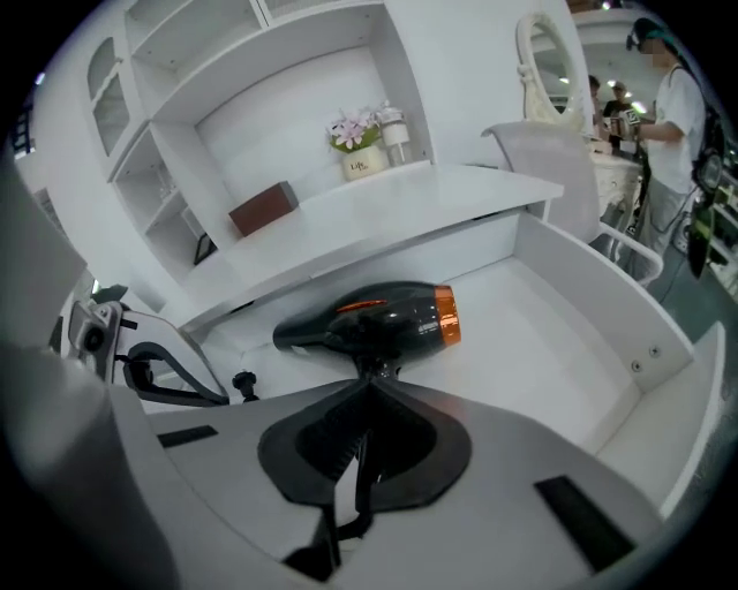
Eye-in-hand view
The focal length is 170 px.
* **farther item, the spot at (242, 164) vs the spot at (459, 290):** the spot at (242, 164)
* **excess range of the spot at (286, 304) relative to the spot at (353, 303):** 7.4 cm
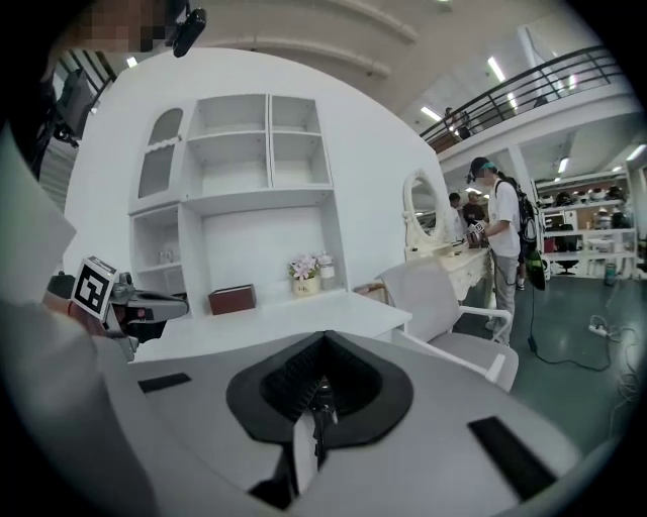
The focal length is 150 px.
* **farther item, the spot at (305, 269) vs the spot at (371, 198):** the spot at (371, 198)
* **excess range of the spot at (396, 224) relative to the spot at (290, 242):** 28.7 cm
